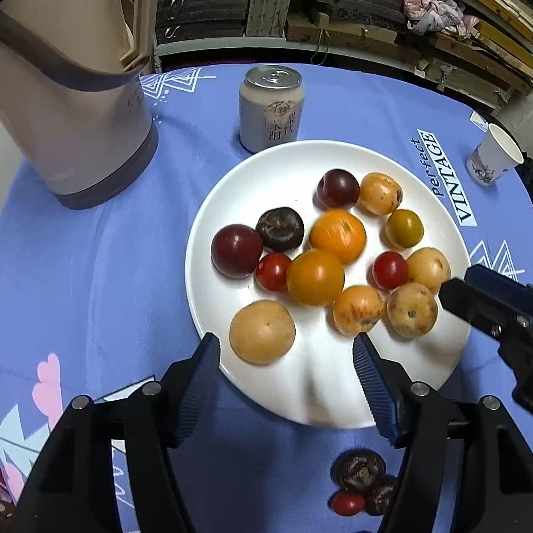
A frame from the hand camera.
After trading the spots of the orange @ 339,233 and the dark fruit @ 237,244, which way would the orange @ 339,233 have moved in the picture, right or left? Left
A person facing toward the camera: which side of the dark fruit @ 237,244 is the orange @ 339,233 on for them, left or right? Left
